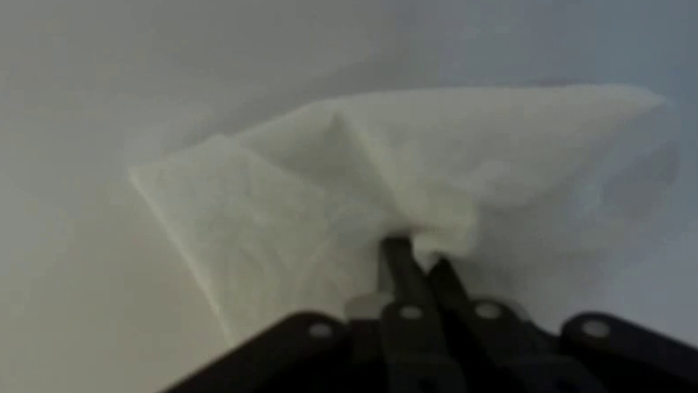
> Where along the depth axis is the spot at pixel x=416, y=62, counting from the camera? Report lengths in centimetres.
Approximately 18.3 cm.
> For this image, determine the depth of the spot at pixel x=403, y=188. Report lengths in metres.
Approximately 0.172 m.
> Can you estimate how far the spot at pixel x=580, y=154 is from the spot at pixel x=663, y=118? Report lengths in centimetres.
Approximately 3.3 cm.
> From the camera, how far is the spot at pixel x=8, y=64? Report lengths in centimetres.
Approximately 17.0 cm.
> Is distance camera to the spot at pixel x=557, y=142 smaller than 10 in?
Yes.
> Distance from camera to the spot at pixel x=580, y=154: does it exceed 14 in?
No.
